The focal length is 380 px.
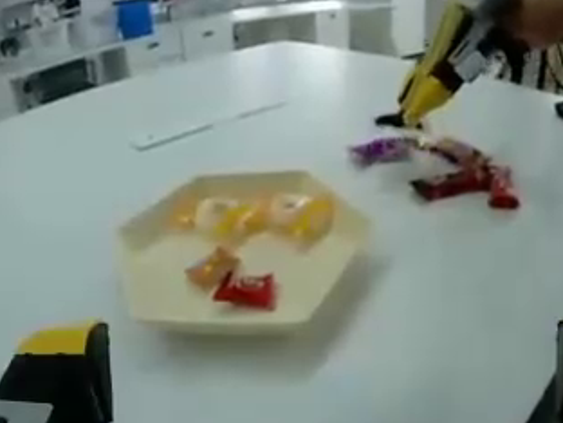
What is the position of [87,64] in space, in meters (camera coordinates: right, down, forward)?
(-1.796, -1.244, 2.942)

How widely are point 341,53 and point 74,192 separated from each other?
889 mm

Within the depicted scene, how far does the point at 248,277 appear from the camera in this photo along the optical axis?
0.291 m

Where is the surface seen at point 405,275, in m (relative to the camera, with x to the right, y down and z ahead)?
(0.099, 0.054, 0.296)

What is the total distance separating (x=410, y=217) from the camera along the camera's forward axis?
0.360 metres

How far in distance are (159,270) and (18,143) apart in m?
0.613

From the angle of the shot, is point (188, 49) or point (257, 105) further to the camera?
point (188, 49)

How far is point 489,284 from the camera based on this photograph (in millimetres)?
271

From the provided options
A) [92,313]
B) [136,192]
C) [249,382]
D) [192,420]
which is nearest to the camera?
[192,420]

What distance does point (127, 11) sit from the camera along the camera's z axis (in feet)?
7.018

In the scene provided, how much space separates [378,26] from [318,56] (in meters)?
3.288

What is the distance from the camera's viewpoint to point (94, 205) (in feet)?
1.432

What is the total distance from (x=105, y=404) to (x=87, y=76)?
359.9 cm

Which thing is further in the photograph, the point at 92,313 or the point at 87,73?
the point at 87,73

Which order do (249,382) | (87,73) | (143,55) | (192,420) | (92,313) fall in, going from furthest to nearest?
(87,73) > (143,55) > (92,313) > (249,382) > (192,420)

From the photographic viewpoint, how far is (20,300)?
0.976ft

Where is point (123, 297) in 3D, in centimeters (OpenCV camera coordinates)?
(-13.6, 7.6, 30.4)

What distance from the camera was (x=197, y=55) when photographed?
2.417 meters

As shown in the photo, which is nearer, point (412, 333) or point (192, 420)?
point (192, 420)

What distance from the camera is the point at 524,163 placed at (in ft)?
1.382

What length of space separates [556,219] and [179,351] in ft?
1.214

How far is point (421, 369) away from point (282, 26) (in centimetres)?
323.4

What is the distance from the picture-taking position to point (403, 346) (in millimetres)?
239
